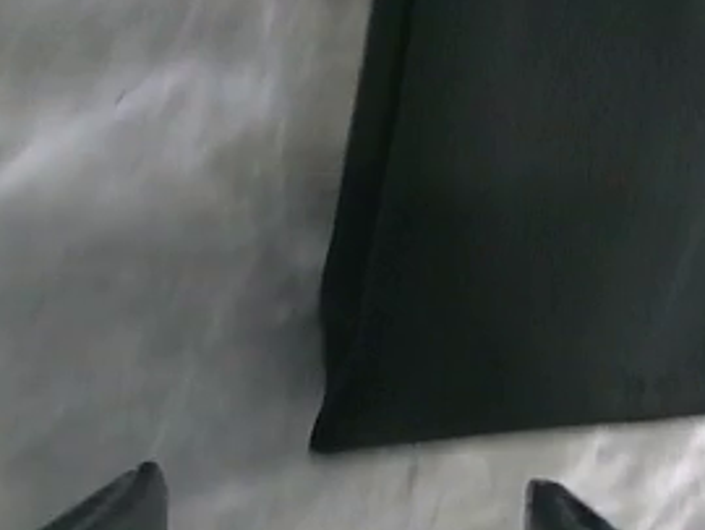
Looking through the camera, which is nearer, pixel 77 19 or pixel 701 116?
pixel 77 19

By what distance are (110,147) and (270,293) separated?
3.4 cm

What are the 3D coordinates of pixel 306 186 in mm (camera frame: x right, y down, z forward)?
(-7, -12, 160)

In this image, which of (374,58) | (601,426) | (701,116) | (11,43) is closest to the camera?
(11,43)

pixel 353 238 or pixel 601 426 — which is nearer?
pixel 353 238

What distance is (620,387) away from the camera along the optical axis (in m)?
0.192

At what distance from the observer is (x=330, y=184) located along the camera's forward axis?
16.1 centimetres

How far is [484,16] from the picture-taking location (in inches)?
6.31

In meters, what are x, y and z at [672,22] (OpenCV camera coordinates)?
(0.053, -0.040, 0.172)

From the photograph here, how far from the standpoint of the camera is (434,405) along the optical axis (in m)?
0.179

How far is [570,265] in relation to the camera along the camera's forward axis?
0.583 feet

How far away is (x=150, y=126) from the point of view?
14.7cm

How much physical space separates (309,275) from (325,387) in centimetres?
2.1

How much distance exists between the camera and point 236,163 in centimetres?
15.4

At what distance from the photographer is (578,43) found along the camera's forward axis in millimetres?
167

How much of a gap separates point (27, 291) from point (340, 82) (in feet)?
0.180

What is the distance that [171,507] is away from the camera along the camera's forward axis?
167mm

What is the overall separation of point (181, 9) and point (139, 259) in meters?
0.036

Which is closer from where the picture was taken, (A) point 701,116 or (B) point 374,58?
(B) point 374,58

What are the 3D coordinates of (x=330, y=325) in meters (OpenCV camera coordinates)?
(-0.004, 0.010, 0.169)

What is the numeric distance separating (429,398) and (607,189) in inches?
1.85

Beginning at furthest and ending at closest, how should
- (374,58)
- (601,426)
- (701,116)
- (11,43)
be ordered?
1. (601,426)
2. (701,116)
3. (374,58)
4. (11,43)

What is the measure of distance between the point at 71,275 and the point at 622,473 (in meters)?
0.124
